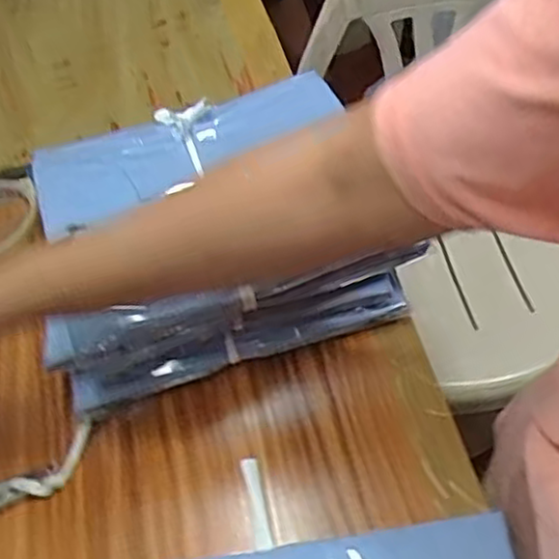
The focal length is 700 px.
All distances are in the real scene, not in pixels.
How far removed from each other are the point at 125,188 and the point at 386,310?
0.23 m

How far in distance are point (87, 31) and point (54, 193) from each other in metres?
0.33

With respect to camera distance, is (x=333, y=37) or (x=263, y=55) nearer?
(x=263, y=55)

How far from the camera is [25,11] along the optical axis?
2.758ft

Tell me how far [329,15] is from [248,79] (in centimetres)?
31.4

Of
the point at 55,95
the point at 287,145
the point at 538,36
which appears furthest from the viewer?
the point at 55,95

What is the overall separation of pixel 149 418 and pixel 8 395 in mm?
111

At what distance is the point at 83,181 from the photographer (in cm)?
56.4

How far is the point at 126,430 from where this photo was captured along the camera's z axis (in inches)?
20.54

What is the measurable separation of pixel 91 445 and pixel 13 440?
7.9cm

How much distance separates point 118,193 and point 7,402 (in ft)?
0.58

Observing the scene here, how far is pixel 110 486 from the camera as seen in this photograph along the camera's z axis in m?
0.51

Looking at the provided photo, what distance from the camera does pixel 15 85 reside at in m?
0.76

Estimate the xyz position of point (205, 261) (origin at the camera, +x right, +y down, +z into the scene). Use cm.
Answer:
(-4.0, -1.0, 38.3)

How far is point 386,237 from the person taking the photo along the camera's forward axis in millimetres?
364

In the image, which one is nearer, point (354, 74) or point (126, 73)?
point (126, 73)

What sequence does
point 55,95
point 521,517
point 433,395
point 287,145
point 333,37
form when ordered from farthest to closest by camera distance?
point 333,37 > point 55,95 > point 433,395 > point 521,517 > point 287,145

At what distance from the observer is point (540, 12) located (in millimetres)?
250

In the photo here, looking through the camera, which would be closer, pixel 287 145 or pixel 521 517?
pixel 287 145

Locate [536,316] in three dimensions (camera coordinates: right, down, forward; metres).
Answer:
(0.405, 0.058, 1.084)

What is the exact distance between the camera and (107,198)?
1.850 ft

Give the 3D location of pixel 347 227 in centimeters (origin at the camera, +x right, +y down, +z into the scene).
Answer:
(3.5, -2.7, 36.2)

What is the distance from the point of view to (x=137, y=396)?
0.52 meters
